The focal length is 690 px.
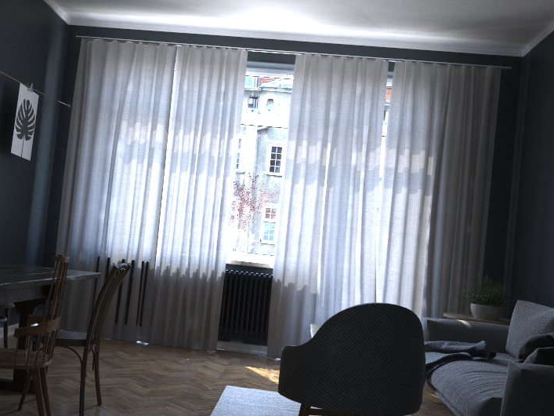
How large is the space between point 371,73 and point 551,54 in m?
1.49

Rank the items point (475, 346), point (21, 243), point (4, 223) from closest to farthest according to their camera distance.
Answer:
point (475, 346), point (4, 223), point (21, 243)

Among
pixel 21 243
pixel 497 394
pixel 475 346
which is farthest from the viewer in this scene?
pixel 21 243

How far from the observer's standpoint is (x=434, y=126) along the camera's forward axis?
628 centimetres

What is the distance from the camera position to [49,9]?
20.3 feet

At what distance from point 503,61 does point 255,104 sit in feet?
7.58

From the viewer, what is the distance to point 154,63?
6473 millimetres

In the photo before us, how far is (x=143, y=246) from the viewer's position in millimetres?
6372

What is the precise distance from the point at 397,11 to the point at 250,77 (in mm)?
1659

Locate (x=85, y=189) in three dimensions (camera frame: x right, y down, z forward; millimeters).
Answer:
(-1782, -172, 6378)

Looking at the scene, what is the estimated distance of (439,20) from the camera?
5.87m

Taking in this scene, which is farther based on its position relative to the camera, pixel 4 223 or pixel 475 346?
pixel 4 223

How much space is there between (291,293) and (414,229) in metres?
1.22

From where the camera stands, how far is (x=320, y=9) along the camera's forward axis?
5.85 metres

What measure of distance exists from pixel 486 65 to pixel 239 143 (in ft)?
7.72

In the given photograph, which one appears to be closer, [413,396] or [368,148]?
[413,396]

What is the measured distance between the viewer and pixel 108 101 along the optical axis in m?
6.42

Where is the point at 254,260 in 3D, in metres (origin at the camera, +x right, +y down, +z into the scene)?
(-0.22, 0.50, 6.67)

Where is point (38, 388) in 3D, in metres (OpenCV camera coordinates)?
(-1.05, 0.79, 2.99)

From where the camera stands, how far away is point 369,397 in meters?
2.81

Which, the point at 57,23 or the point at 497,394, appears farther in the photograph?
the point at 57,23

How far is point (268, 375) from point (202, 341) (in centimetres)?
104

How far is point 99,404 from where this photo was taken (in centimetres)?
387
